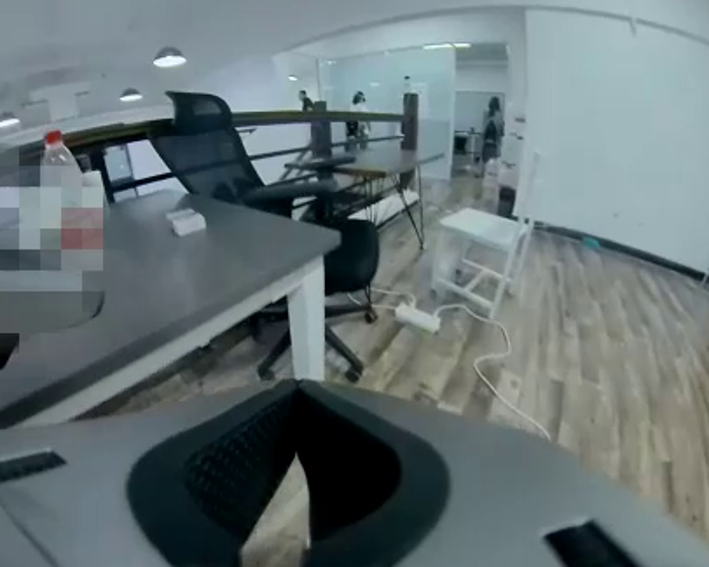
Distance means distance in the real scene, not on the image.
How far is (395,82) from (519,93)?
1965 millimetres

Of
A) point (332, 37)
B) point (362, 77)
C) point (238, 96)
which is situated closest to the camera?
point (332, 37)

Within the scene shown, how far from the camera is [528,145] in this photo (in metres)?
2.244

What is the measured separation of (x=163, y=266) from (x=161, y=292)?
0.238 feet

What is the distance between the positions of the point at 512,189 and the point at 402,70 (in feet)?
8.916

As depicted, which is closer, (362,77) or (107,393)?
(107,393)

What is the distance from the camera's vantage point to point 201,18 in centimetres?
229.3

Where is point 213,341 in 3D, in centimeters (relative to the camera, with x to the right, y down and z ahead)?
(-65.5, 29.1, 114.3)

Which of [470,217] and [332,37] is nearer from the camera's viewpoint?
[470,217]

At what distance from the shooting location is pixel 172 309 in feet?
0.805

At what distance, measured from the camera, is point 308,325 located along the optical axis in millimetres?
487

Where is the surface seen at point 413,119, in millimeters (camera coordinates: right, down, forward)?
(687, -1714, 2539)

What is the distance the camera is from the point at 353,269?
0.778 m

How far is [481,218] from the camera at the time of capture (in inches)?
57.03

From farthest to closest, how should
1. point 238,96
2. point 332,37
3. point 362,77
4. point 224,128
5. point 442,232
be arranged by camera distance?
point 362,77 → point 238,96 → point 332,37 → point 442,232 → point 224,128

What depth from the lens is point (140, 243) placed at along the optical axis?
0.369 metres

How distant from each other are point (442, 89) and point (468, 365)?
4.178m

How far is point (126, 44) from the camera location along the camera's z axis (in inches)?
83.66

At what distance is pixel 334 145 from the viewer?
1639 millimetres

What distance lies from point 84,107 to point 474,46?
6.931m

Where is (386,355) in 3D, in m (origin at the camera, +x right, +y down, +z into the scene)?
(0.145, 0.313, 1.176)

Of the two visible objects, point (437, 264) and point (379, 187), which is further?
point (379, 187)

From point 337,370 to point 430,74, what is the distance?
4498 millimetres
